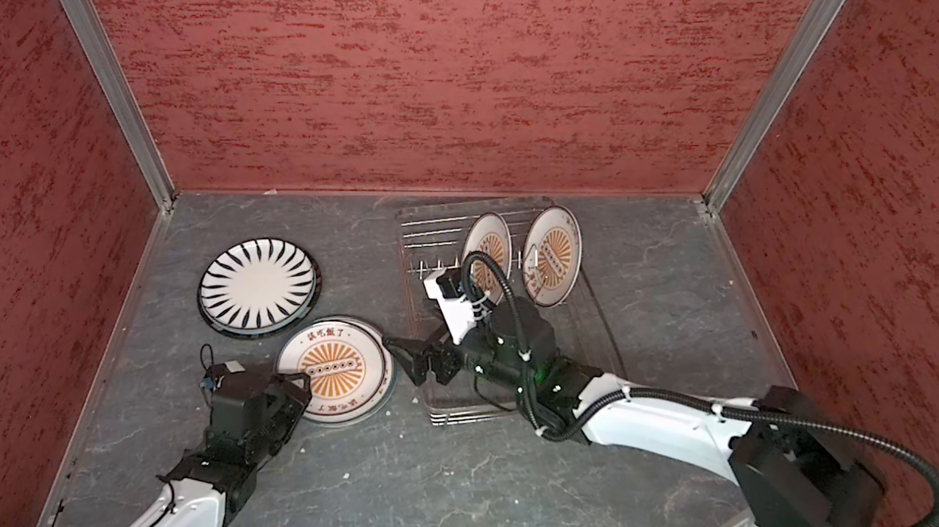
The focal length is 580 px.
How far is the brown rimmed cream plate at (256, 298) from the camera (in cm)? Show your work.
Edge pixels: (195, 298), (318, 298)
True span: about 22.3 cm
Span in pixels = 318 - 195 = 123 px
Depth = focal length * true span / span in pixels = 580 * 22.3 / 123 = 105.2 cm
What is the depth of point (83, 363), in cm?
98.3
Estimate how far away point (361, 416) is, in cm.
89.3
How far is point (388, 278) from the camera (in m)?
1.090
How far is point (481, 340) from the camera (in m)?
0.729
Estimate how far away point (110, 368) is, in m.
1.018
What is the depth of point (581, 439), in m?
0.636
